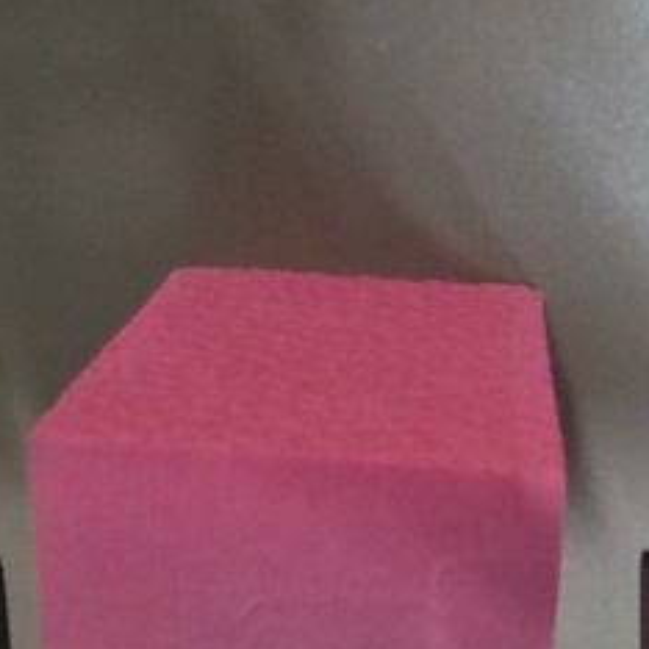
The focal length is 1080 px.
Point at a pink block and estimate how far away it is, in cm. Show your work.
Location: (300, 475)
Opposite edges: (40, 553), (558, 553)
Apparent size = 558 - 40 = 518 px
Real size ~ 5.2 cm
Distance = focal length * real size / apparent size = 1080 * 5.2 / 518 = 10.8 cm
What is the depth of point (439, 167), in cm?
16.5
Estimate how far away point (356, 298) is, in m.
0.158
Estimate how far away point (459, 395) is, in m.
0.123
